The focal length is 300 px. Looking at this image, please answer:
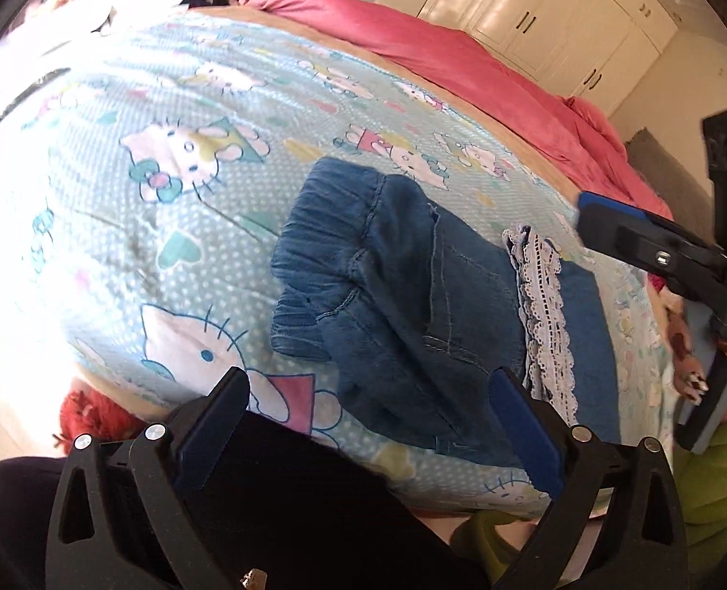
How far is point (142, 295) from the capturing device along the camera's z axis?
0.412 feet

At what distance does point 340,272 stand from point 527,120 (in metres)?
0.848

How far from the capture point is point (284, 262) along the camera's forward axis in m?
0.117

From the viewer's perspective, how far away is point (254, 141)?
0.203 meters

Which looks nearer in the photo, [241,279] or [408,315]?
[408,315]

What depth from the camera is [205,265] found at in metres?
0.145

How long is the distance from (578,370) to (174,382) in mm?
300

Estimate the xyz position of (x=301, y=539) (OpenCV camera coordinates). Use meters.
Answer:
(-0.029, 0.115, 0.101)

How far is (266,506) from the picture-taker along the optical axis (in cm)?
10.6

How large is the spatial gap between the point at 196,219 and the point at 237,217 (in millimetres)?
26

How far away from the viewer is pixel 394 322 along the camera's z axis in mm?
120

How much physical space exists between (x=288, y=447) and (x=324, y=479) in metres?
0.024

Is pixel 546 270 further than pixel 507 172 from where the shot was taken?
No

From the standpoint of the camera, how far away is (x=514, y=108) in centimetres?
61.7

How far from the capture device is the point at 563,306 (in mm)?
237

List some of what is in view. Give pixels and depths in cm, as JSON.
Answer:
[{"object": "cartoon-cat bedsheet", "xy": [184, 142], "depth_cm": 17.4}, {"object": "folded denim pants", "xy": [416, 310], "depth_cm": 13.1}]

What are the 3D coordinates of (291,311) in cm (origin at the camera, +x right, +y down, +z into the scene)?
(-3.4, 0.8, 13.7)

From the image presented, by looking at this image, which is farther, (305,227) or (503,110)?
(503,110)
